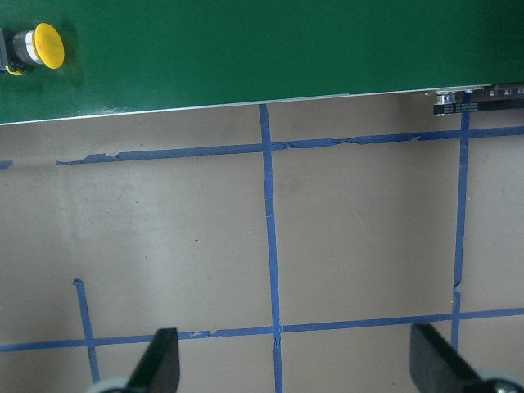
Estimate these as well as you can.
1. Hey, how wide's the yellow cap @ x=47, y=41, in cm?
approx. 2.5 cm
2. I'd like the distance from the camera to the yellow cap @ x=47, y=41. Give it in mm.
approx. 343 mm
